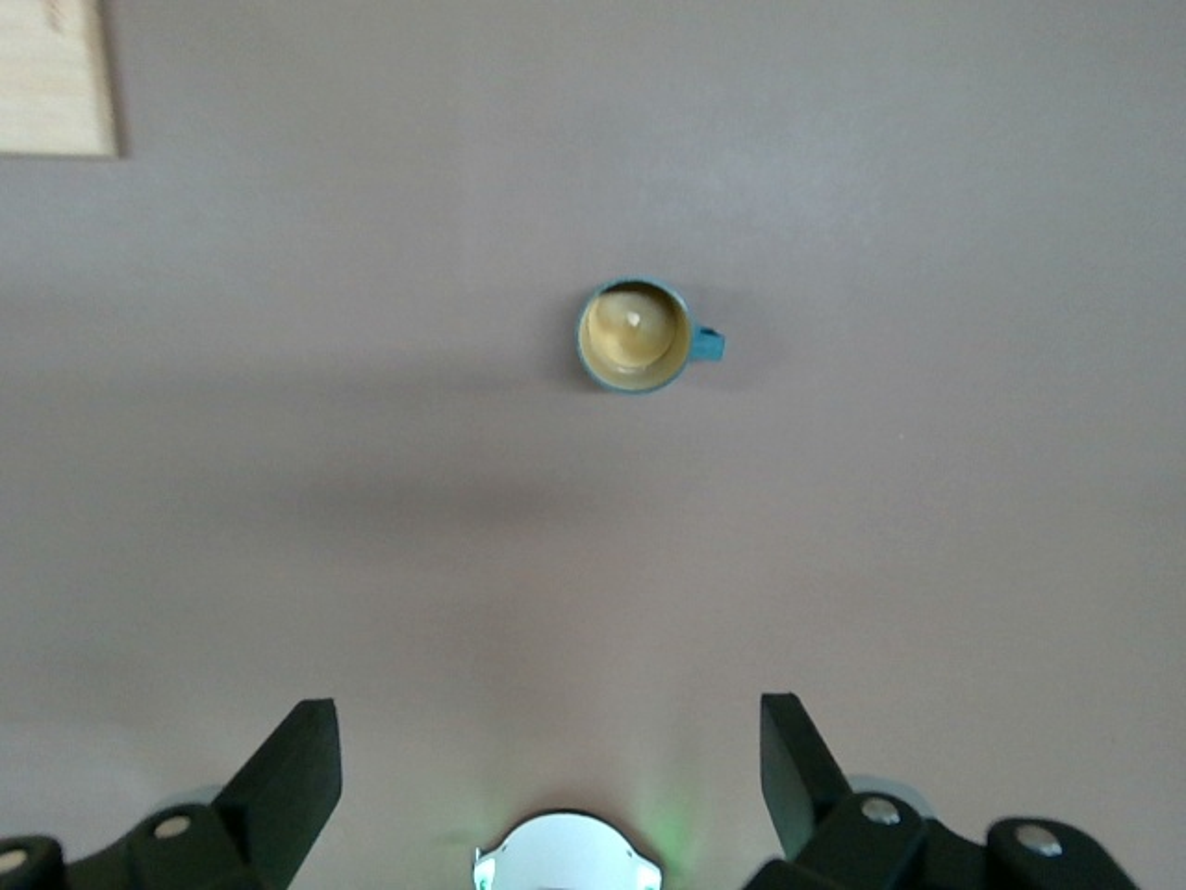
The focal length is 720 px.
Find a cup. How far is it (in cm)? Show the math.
Position in the image: (640, 334)
Endpoints: (582, 359), (688, 309)
Size in pixels = sqrt((688 - 582)^2 + (359 - 309)^2) = 117 px
Physical size ≈ 9.3 cm
Distance = focal length * physical size / size in pixels = 720 * 9.3 / 117 = 57.2 cm
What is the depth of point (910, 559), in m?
0.626
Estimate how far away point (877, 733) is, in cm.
67.2
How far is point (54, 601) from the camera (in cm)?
67.6
